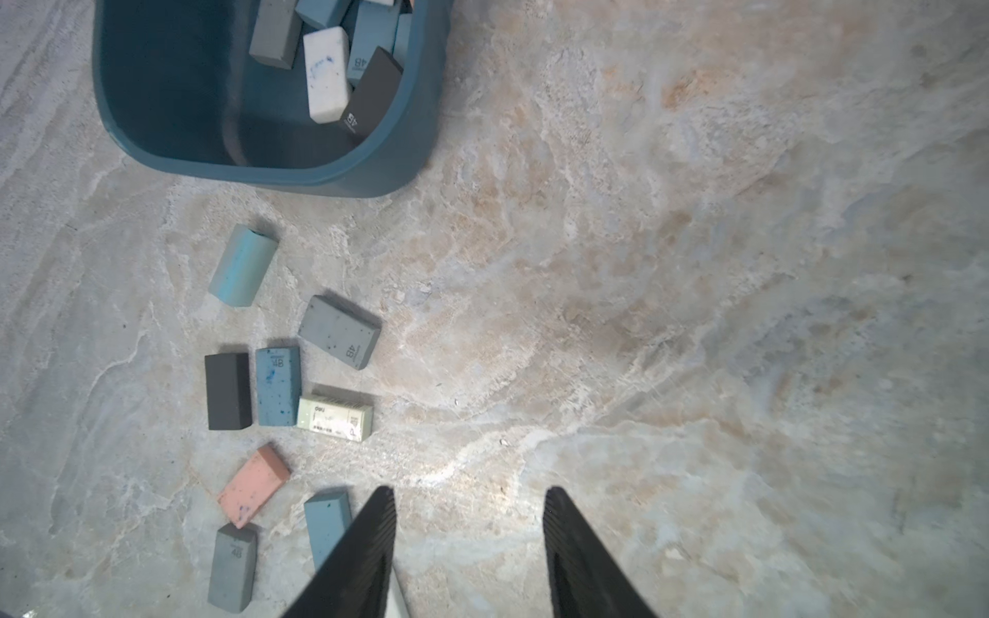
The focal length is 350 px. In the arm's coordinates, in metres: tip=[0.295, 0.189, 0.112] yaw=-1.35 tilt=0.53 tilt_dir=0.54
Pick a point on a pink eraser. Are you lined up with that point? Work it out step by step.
Pink eraser: pixel (262, 475)
Spot straight below the gripper: (507, 414)
Error right in the picture ≈ -0.148 m
Error up in the picture ≈ -0.042 m
Picture right, in the arm's axes = (cos(yaw), sin(yaw)) = (cos(-1.35), sin(-1.35)) = (0.219, -0.976)
Picture up, in the arm's axes = (-sin(yaw), cos(yaw)) = (0.976, 0.219)
Move = error right × picture right + error up × picture up = -0.148 × (0.219, -0.976) + (-0.042) × (0.976, 0.219) = (-0.073, 0.135) m
Target = tip + move = (0.295, 0.189) + (-0.073, 0.135) = (0.222, 0.324) m
Distance to move = √((-0.073)² + 0.135²) = 0.153 m
Lined up (within 0.02 m)? 0.153 ≥ 0.02, so no
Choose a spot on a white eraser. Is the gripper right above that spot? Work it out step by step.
White eraser: pixel (324, 44)
Spot straight below the gripper: (507, 414)
Error right in the picture ≈ -0.102 m
Error up in the picture ≈ 0.194 m
Picture right, in the arm's axes = (cos(yaw), sin(yaw)) = (cos(-1.35), sin(-1.35)) = (0.219, -0.976)
Picture up, in the arm's axes = (-sin(yaw), cos(yaw)) = (0.976, 0.219)
Move = error right × picture right + error up × picture up = -0.102 × (0.219, -0.976) + 0.194 × (0.976, 0.219) = (0.167, 0.142) m
Target = tip + move = (0.295, 0.189) + (0.167, 0.142) = (0.462, 0.331) m
Distance to move = √(0.167² + 0.142²) = 0.219 m
Lined up (within 0.02 m)? 0.219 ≥ 0.02, so no
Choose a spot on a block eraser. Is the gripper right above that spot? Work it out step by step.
Block eraser: pixel (249, 252)
Spot straight below the gripper: (507, 414)
Error right in the picture ≈ -0.154 m
Error up in the picture ≈ 0.086 m
Picture right, in the arm's axes = (cos(yaw), sin(yaw)) = (cos(-1.35), sin(-1.35)) = (0.219, -0.976)
Picture up, in the arm's axes = (-sin(yaw), cos(yaw)) = (0.976, 0.219)
Move = error right × picture right + error up × picture up = -0.154 × (0.219, -0.976) + 0.086 × (0.976, 0.219) = (0.050, 0.169) m
Target = tip + move = (0.295, 0.189) + (0.050, 0.169) = (0.345, 0.358) m
Distance to move = √(0.050² + 0.169²) = 0.176 m
Lined up (within 0.02 m)? 0.176 ≥ 0.02, so no
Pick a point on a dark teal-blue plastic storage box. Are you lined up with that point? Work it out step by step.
Dark teal-blue plastic storage box: pixel (207, 114)
Spot straight below the gripper: (507, 414)
Error right in the picture ≈ -0.178 m
Error up in the picture ≈ 0.162 m
Picture right, in the arm's axes = (cos(yaw), sin(yaw)) = (cos(-1.35), sin(-1.35)) = (0.219, -0.976)
Picture up, in the arm's axes = (-sin(yaw), cos(yaw)) = (0.976, 0.219)
Move = error right × picture right + error up × picture up = -0.178 × (0.219, -0.976) + 0.162 × (0.976, 0.219) = (0.119, 0.209) m
Target = tip + move = (0.295, 0.189) + (0.119, 0.209) = (0.414, 0.398) m
Distance to move = √(0.119² + 0.209²) = 0.241 m
Lined up (within 0.02 m)? 0.241 ≥ 0.02, so no
